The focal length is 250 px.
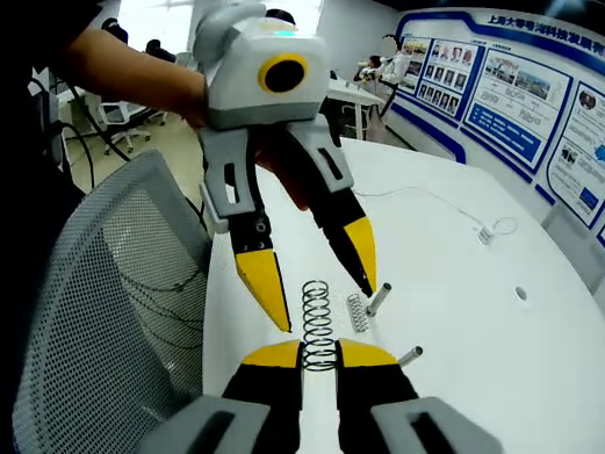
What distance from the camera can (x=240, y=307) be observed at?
0.923ft

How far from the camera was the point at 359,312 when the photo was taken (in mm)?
294

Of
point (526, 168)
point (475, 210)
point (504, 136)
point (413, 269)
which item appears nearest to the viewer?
point (413, 269)

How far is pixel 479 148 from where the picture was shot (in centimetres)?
207.4

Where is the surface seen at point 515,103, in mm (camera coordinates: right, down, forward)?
(2037, -1217, 1468)

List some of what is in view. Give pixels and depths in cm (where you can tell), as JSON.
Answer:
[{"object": "long spring", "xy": [317, 311]}, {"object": "upright pin", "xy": [377, 300], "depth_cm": 27.9}]

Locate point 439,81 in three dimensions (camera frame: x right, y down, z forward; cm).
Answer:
(184.0, -201.2, 254.0)

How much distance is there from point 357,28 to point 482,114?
3.017 metres

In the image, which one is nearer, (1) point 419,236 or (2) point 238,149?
(2) point 238,149

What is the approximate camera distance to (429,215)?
51.9 cm

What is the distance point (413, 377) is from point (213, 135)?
0.319m

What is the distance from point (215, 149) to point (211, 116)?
2.1cm

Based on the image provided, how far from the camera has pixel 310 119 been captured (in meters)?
0.160

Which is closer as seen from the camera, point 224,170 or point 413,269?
point 224,170

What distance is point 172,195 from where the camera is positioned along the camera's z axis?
0.950ft

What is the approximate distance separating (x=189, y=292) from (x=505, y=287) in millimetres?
584

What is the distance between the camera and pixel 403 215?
499 millimetres

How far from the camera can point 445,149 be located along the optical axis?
2.644 metres
